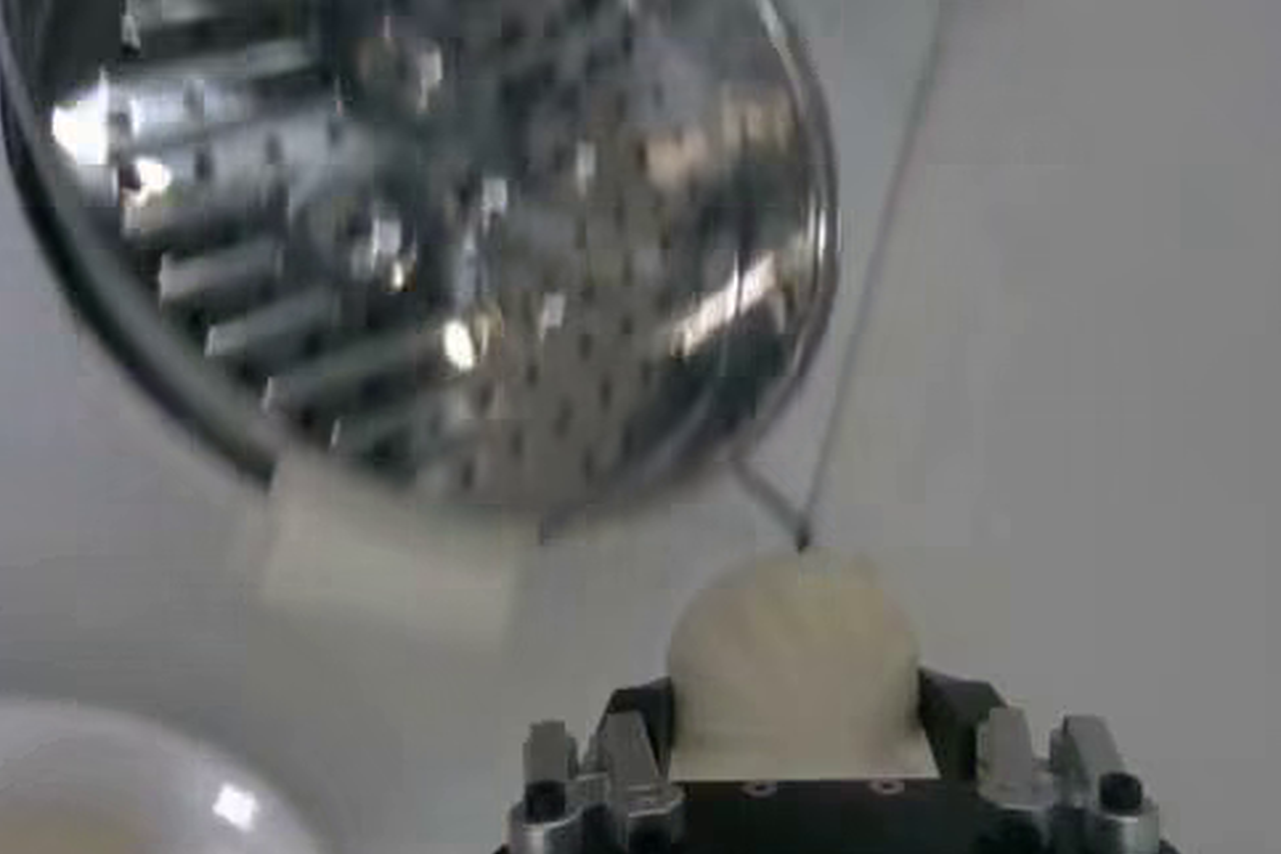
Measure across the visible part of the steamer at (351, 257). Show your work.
Real size ≈ 28.6 cm
Opposite edges: (49, 257), (836, 257)
Apparent size = 836 - 49 = 787 px
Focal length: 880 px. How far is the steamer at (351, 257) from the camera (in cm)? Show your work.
Depth = focal length * real size / apparent size = 880 * 28.6 / 787 = 32.0 cm
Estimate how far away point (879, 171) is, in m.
0.744
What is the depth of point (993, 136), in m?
0.705
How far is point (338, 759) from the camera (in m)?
0.445
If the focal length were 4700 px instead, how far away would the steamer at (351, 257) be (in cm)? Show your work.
Depth = focal length * real size / apparent size = 4700 * 28.6 / 787 = 170.8 cm
